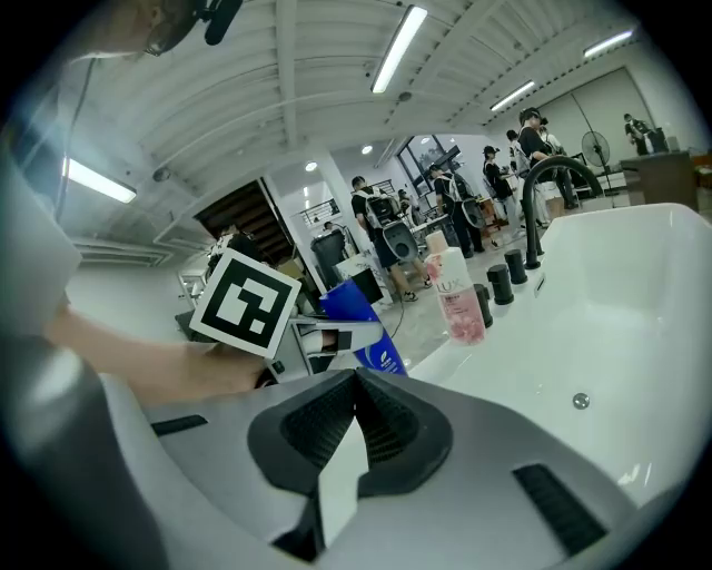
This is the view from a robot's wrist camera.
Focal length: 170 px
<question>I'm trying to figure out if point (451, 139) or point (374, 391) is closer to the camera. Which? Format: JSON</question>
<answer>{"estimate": "point (374, 391)"}</answer>
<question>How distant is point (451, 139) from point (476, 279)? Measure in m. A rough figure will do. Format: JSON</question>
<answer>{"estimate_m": 6.1}</answer>
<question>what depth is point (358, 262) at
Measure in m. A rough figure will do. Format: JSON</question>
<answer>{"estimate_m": 2.0}</answer>
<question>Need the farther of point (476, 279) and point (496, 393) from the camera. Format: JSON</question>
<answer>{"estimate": "point (476, 279)"}</answer>
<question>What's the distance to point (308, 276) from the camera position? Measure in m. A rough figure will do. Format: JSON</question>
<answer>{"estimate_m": 2.5}</answer>
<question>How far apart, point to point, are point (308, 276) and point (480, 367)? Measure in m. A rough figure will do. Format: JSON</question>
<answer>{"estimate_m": 2.5}</answer>
